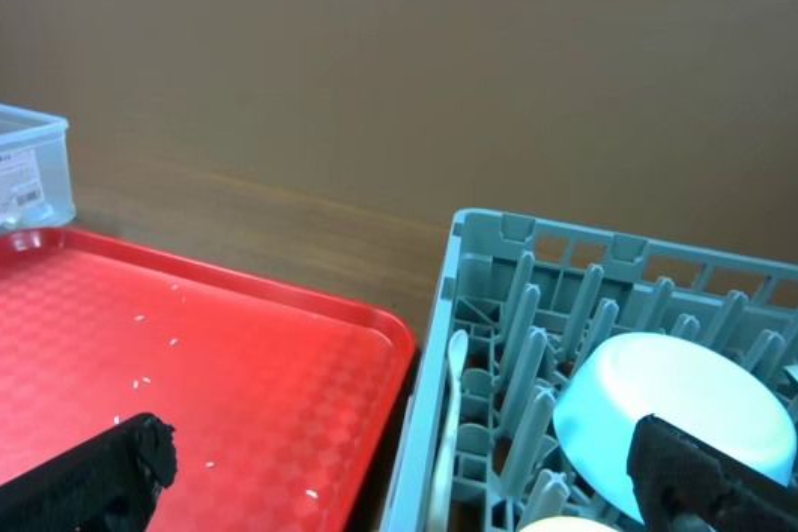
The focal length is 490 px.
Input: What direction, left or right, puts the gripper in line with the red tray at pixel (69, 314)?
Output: left
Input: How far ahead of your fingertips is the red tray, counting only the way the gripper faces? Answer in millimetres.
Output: roughly 259 millimetres
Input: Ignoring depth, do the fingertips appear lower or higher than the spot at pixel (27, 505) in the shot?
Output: higher
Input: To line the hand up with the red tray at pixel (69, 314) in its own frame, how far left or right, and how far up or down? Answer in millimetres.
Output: 264 millimetres to the left, 129 millimetres down
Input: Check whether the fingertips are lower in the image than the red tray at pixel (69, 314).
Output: yes
